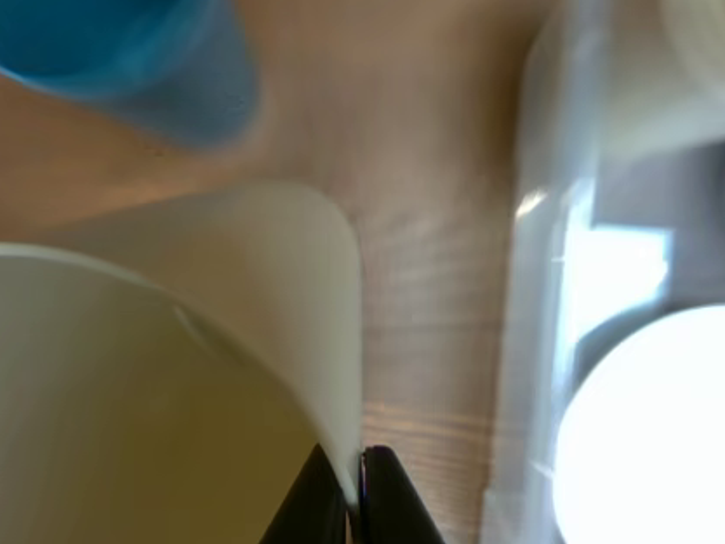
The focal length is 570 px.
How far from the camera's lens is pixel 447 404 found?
34.4 cm

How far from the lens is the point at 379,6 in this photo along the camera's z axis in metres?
0.334

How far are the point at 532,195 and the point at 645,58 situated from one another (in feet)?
0.485

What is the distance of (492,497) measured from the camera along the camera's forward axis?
0.346 m

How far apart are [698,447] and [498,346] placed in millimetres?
126

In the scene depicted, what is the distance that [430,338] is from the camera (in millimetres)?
342

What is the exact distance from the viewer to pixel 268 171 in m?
0.337

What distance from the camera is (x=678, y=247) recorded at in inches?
13.37

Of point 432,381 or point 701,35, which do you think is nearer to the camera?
point 701,35

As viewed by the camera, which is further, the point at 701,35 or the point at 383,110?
the point at 383,110

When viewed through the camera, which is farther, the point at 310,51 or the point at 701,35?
the point at 310,51

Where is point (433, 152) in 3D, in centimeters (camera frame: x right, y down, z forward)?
(4.3, -7.2, 33.8)

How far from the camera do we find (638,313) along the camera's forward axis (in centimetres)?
33.9

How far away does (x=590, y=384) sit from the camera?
0.319 m

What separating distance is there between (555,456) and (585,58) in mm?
195

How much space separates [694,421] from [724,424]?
0.017 metres

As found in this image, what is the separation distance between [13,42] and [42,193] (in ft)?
0.515

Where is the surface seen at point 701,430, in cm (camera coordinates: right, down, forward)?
(19.6, 9.1, 32.6)

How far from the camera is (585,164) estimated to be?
0.208 metres

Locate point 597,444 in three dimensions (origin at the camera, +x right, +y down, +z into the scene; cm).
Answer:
(13.4, 9.8, 32.2)

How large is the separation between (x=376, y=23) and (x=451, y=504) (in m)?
0.295
